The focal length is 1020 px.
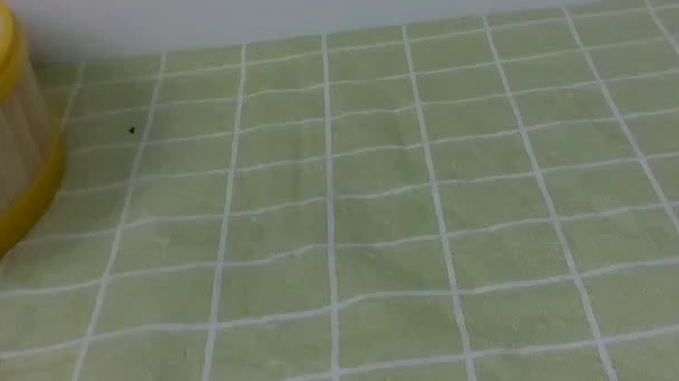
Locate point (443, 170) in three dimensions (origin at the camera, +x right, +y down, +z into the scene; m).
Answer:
(0.047, -0.009, 0.466)

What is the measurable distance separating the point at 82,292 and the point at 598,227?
213 millimetres

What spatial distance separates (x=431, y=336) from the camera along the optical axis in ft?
1.209

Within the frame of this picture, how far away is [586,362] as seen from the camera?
34.4 cm

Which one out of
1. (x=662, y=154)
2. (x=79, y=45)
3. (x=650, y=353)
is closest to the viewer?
(x=650, y=353)

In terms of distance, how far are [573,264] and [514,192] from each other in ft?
0.194

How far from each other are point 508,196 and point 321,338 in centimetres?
11.6

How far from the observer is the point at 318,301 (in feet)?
1.301

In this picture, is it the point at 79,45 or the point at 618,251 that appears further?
the point at 79,45

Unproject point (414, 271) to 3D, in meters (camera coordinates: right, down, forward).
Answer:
(0.030, 0.032, 0.404)

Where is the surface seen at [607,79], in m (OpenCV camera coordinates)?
(0.138, -0.058, 0.521)

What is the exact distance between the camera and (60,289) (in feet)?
1.412

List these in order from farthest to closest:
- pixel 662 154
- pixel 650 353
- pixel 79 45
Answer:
pixel 79 45, pixel 662 154, pixel 650 353

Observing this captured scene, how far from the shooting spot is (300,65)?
1.924 feet

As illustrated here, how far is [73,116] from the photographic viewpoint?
0.571 meters

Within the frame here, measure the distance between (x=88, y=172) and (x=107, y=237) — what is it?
0.063 meters

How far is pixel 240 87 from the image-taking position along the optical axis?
57.4cm

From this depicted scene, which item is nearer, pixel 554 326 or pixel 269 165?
pixel 554 326

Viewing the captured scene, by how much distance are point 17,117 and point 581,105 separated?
26.5 cm

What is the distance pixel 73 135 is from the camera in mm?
549

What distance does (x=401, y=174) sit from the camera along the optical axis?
1.541 feet

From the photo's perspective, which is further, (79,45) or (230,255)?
(79,45)

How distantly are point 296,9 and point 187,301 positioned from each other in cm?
25.3
